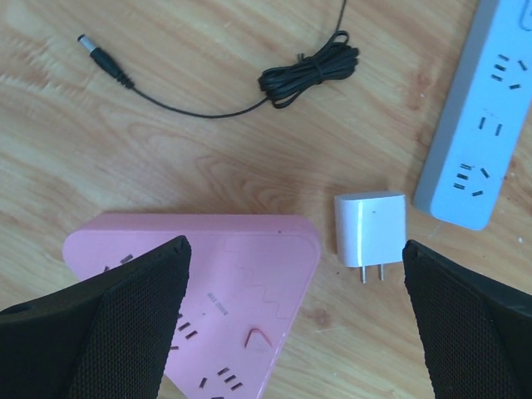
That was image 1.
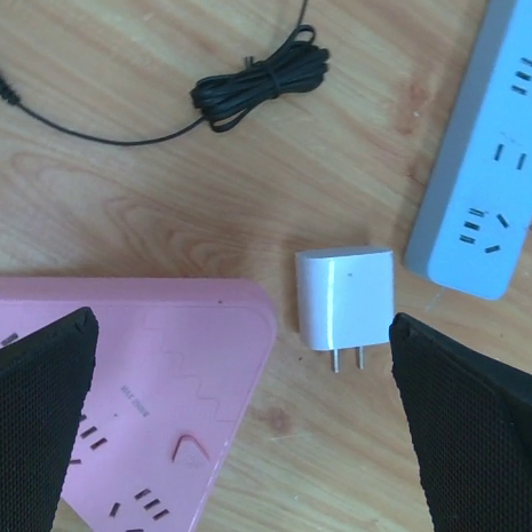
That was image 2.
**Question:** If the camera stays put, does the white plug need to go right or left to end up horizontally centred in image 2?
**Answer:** left

